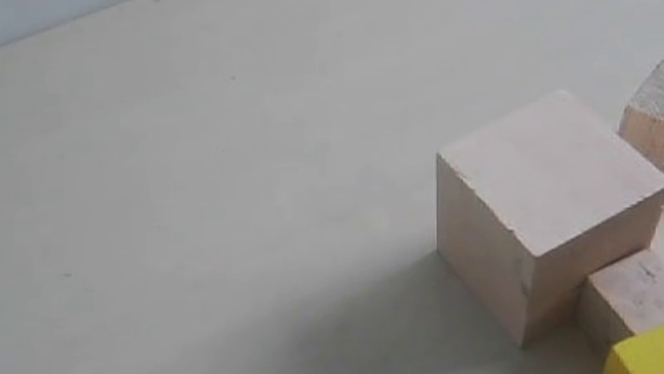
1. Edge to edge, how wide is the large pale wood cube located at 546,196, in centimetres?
10.6 centimetres.
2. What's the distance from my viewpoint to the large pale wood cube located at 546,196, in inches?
14.7 inches.
